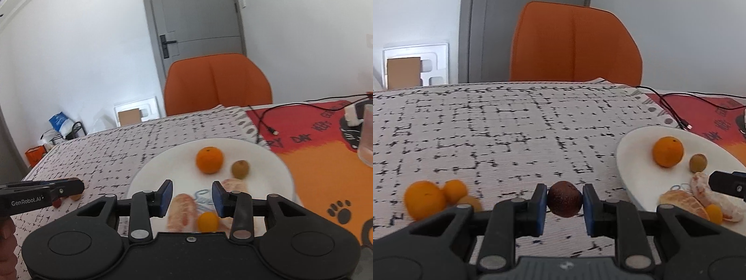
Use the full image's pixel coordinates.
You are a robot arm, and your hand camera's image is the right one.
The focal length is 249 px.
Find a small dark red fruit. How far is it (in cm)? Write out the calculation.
Location: (564, 202)
Opposite edges: (560, 216), (569, 182)
Apparent span = √((569 - 560)² + (216 - 182)²) = 35 px
Actual span ≈ 2.0 cm
Distance = focal length × actual span / apparent span = 249 × 2.0 / 35 = 14.2 cm
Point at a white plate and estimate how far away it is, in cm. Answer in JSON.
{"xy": [635, 141], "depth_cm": 30.1}
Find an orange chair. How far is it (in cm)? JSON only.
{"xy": [575, 45], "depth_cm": 77.8}
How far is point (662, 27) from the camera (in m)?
1.055
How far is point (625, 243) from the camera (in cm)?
6.9
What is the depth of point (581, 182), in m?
0.269
